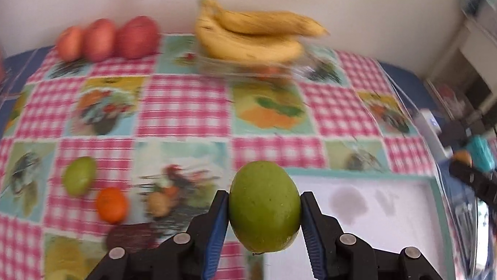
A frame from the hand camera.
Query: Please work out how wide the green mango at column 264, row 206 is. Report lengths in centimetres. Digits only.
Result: 3.5
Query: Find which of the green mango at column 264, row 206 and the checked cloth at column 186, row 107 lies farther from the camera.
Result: checked cloth
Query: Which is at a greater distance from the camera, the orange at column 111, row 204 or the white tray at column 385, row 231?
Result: white tray
